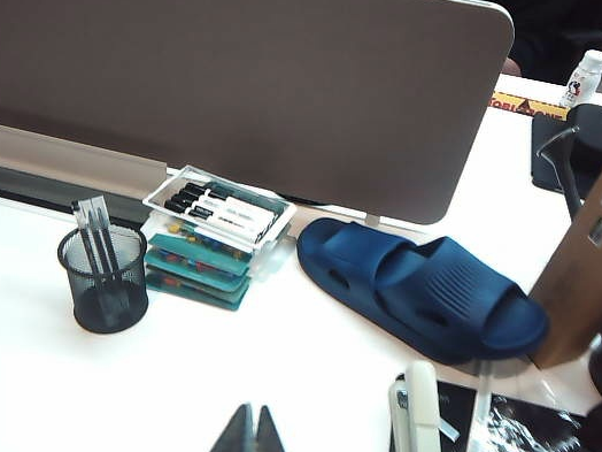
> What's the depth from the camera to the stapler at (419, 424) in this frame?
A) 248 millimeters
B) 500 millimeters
B
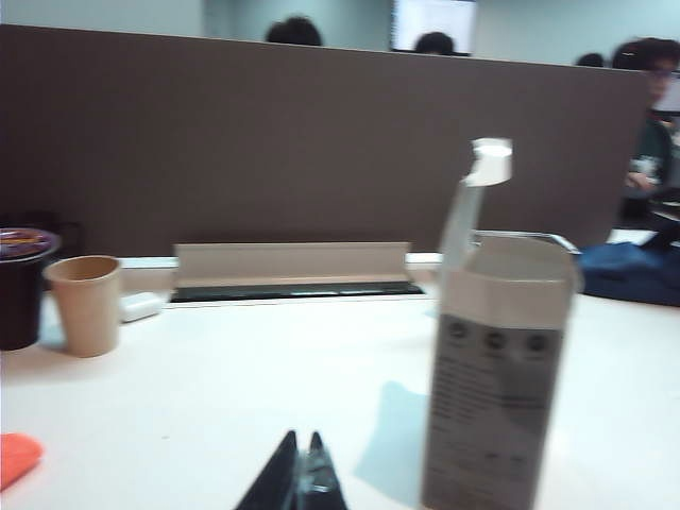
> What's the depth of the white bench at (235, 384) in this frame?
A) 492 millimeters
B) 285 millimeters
A
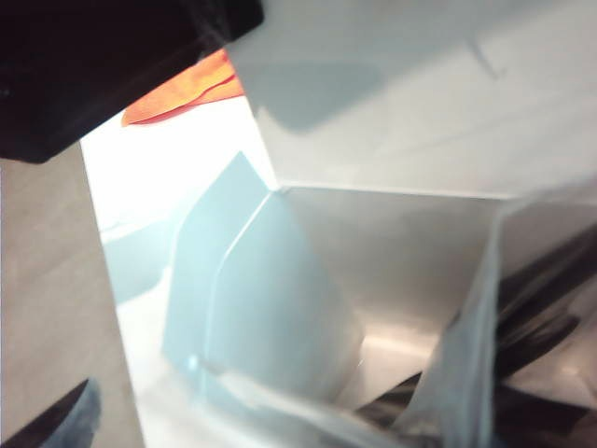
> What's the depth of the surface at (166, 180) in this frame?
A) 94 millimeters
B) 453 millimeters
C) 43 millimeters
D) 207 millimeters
B
